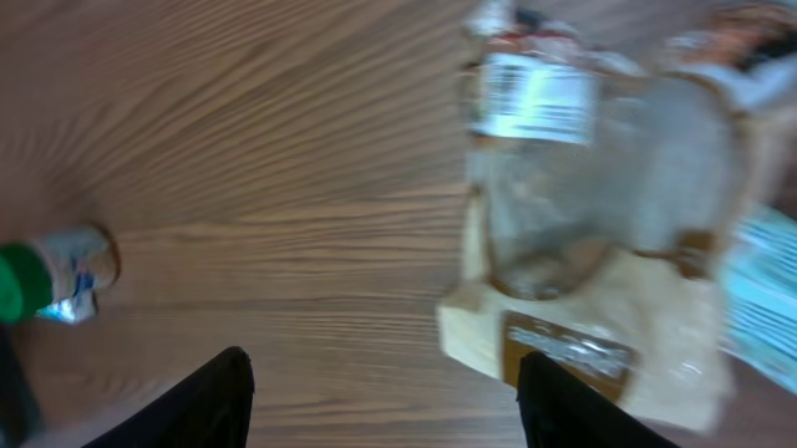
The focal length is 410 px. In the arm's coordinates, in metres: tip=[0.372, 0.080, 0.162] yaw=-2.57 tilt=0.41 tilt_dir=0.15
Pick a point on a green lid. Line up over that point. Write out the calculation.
Green lid: at (26, 285)
Spot straight below the gripper: (496, 214)
Error right in the picture ≈ -0.366 m
Error up in the picture ≈ -0.083 m
Picture right, in the arm's axes = (cos(yaw), sin(yaw)) = (cos(-2.57), sin(-2.57)) = (-0.841, -0.541)
Picture up, in the arm's axes = (-sin(yaw), cos(yaw)) = (0.541, -0.841)
Move = error right × picture right + error up × picture up = -0.366 × (-0.841, -0.541) + (-0.083) × (0.541, -0.841) = (0.263, 0.268) m
Target = tip + move = (0.372, 0.080) + (0.263, 0.268) = (0.635, 0.348) m
Length of the move = √(0.263² + 0.268²) = 0.375 m
Lined up before moving (within 0.02 m)? 0.375 ≥ 0.02, so no
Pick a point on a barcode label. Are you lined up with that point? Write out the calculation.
Barcode label: at (541, 93)
Spot straight below the gripper: (496, 214)
Error right in the picture ≈ 0.020 m
Error up in the picture ≈ 0.067 m
Picture right, in the arm's axes = (cos(yaw), sin(yaw)) = (cos(-2.57), sin(-2.57)) = (-0.841, -0.541)
Picture up, in the arm's axes = (-sin(yaw), cos(yaw)) = (0.541, -0.841)
Move = error right × picture right + error up × picture up = 0.020 × (-0.841, -0.541) + 0.067 × (0.541, -0.841) = (0.019, -0.067) m
Target = tip + move = (0.372, 0.080) + (0.019, -0.067) = (0.391, 0.013) m
Length of the move = √(0.019² + (-0.067)²) = 0.070 m
Lined up (within 0.02 m)? 0.070 ≥ 0.02, so no
